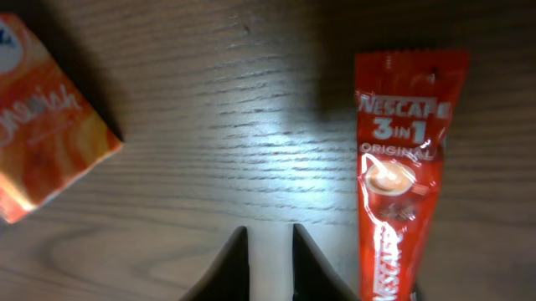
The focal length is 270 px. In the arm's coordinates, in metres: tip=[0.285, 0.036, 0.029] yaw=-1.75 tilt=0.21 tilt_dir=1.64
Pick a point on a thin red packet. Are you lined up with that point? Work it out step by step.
Thin red packet: at (408, 82)
Going straight down, the gripper lands at: (283, 180)
Error right in the picture ≈ 0.039 m
Error up in the picture ≈ 0.055 m
Picture right, in the arm's axes = (cos(yaw), sin(yaw)) = (cos(-1.75), sin(-1.75)) = (-0.178, -0.984)
Picture up, in the arm's axes = (-sin(yaw), cos(yaw)) = (0.984, -0.178)
Move = error right · picture right + error up · picture up = 0.039 · (-0.178, -0.984) + 0.055 · (0.984, -0.178) = (0.047, -0.048) m
New position = tip + move = (0.285, 0.036) + (0.047, -0.048) = (0.332, -0.012) m
Length of the move = √(0.047² + (-0.048)²) = 0.067 m
Lined up (within 0.02 m)? 0.067 ≥ 0.02, so no
